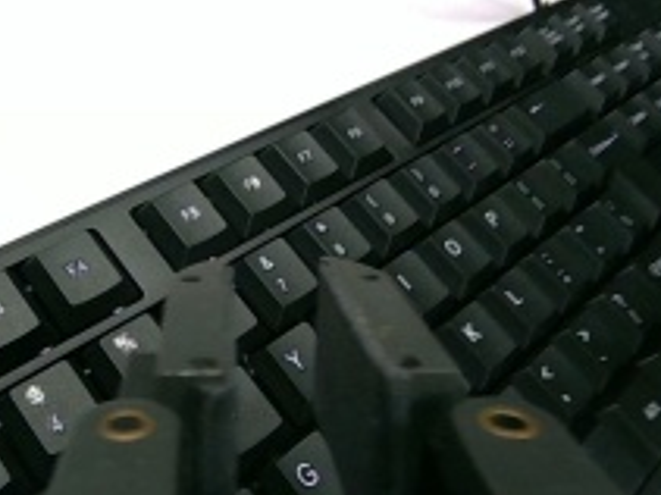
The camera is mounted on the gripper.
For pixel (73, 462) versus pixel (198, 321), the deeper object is pixel (198, 321).
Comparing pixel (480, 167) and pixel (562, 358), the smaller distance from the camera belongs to pixel (562, 358).
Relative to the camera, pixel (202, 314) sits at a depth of 9 centimetres.
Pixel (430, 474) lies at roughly 8 centimetres from the camera.
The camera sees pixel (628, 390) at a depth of 18 centimetres.
